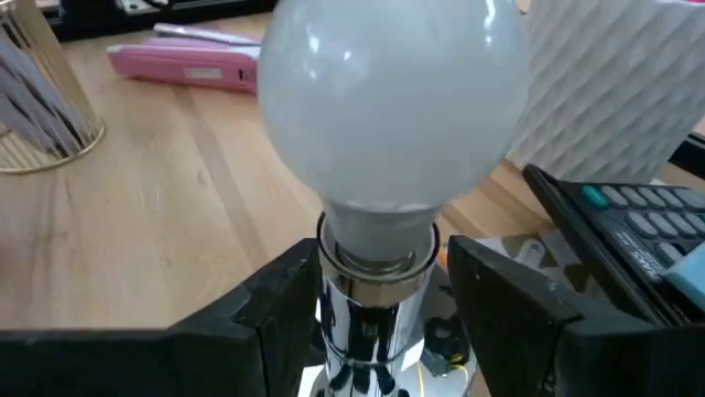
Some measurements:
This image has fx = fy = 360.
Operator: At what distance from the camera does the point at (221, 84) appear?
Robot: ~33.0 cm
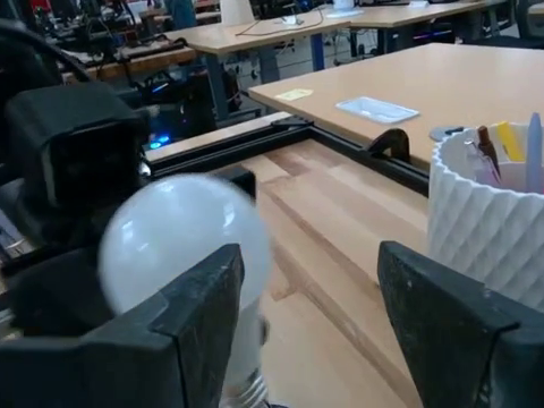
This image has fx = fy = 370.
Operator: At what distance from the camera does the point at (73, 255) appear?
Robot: ~15.1 cm
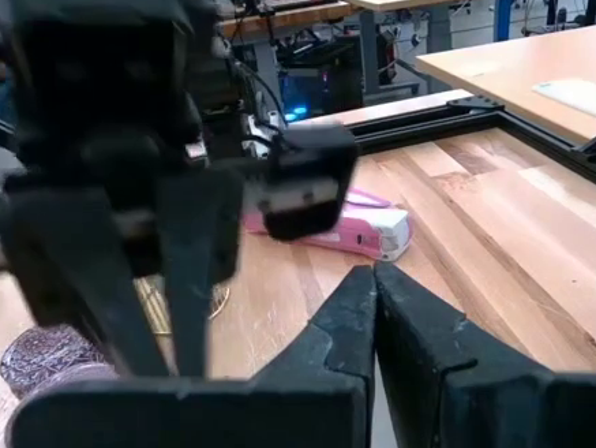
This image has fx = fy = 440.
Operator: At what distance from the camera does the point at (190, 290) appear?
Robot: ~13.1 cm
